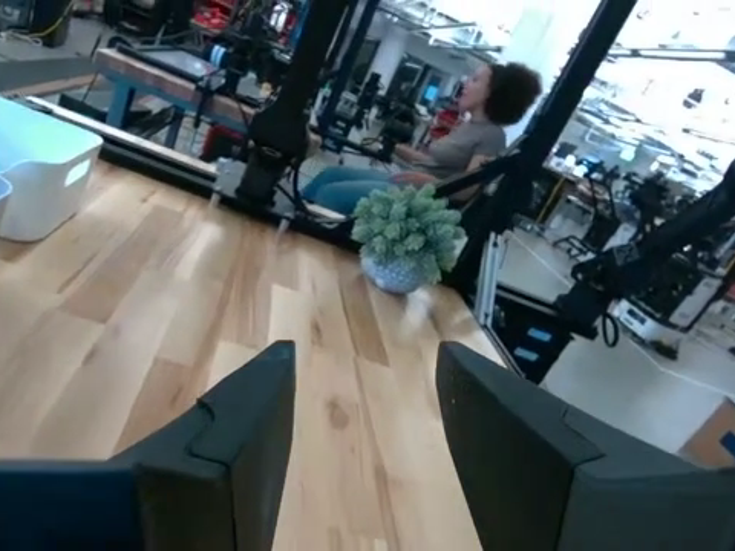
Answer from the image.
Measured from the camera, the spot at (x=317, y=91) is 25.8 inches away.
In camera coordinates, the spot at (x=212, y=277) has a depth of 20.5 inches.
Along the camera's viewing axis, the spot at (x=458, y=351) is 4.0 inches out.
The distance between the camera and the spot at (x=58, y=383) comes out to 12.1 inches.
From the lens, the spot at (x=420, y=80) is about 164.6 inches away.
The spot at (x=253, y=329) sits 18.4 inches from the camera.
